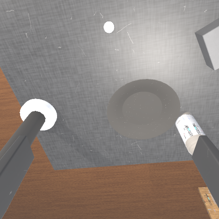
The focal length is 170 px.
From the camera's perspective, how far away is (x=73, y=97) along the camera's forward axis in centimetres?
41.4

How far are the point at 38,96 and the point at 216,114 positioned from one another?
460 mm

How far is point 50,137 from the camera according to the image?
490mm

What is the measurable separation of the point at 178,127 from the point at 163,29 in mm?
225

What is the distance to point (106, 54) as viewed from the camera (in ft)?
1.16

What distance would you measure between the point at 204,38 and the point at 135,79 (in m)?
0.15

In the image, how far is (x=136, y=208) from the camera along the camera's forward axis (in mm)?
1910

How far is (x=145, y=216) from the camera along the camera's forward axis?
79.05 inches

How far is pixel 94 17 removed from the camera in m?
0.32

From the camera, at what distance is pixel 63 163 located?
1.814 ft

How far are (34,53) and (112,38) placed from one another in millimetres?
170

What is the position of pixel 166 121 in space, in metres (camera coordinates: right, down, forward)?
(0.148, 0.030, 0.426)

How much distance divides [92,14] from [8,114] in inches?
46.76

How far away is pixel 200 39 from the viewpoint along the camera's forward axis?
0.31 metres

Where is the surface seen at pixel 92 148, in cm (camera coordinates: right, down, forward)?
(-5.3, 12.2, 51.1)

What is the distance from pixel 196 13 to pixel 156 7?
0.245 ft

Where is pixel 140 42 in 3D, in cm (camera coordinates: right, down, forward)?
(6.4, -13.8, 33.7)

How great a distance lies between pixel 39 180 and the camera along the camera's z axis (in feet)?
5.49
